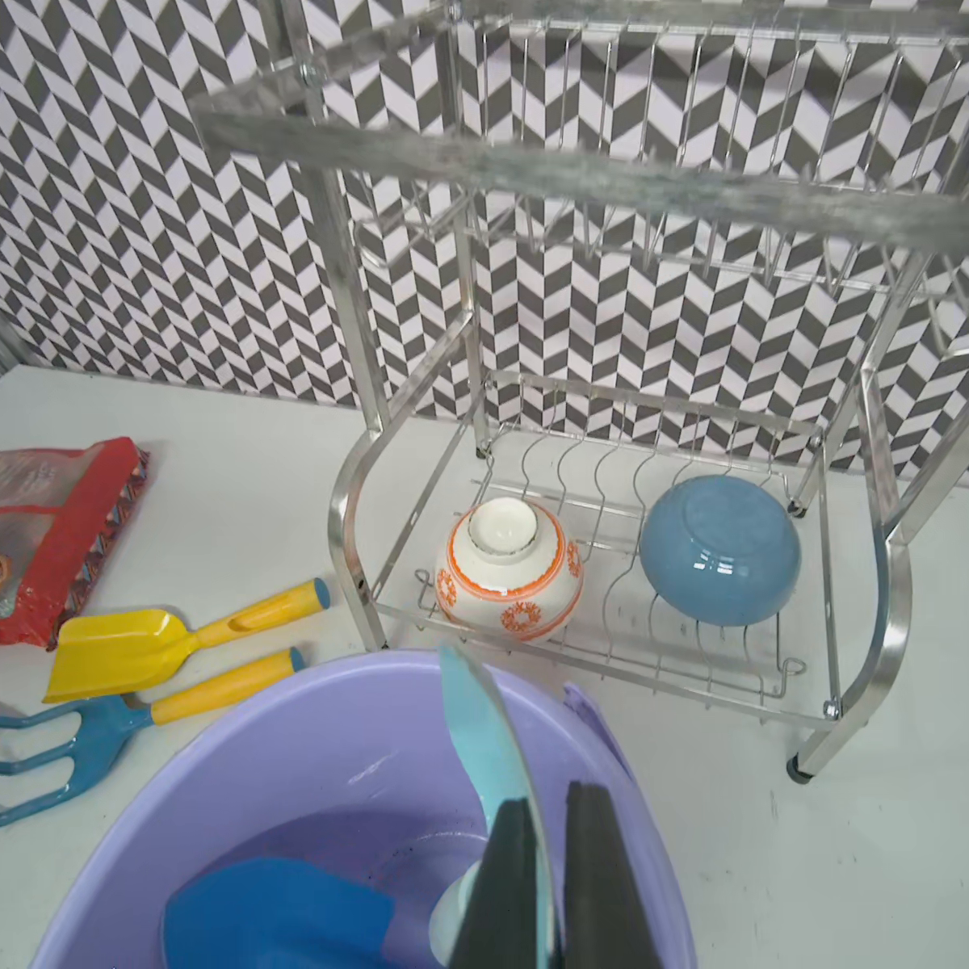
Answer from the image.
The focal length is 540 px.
If this photo were flipped left to right, which half would the blue dish located at (719, 536) appear in, right or left?
a) left b) right
a
Of the two upright gridlines in a rule-of-thirds overlay, which one, left or right, is more distant from the blue dish located at (719, 536)?
a) left b) right
a
